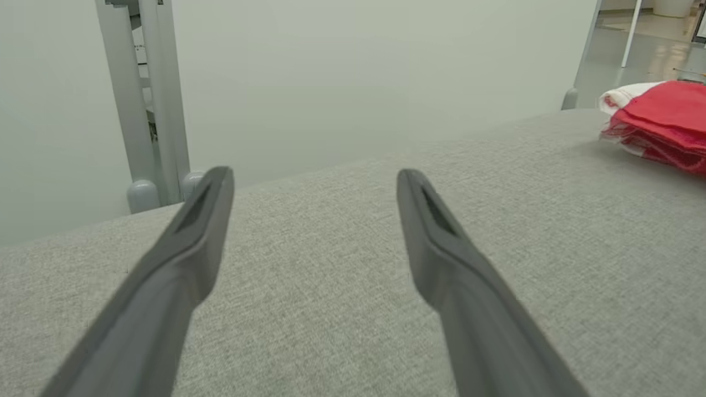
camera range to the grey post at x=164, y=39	45.3 cm
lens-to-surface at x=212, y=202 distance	8.8 cm
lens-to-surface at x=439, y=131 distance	79.9 cm
